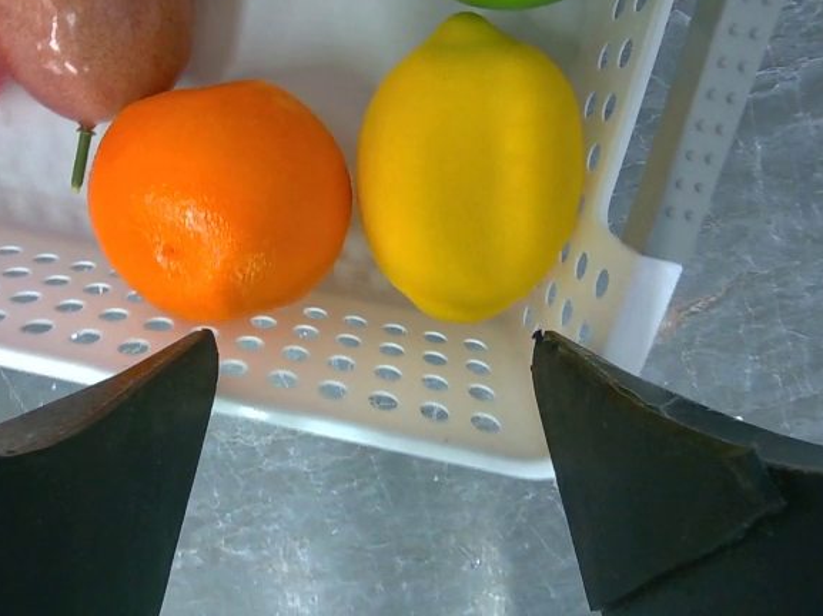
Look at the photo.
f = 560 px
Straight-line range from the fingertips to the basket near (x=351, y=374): 0.022 metres.
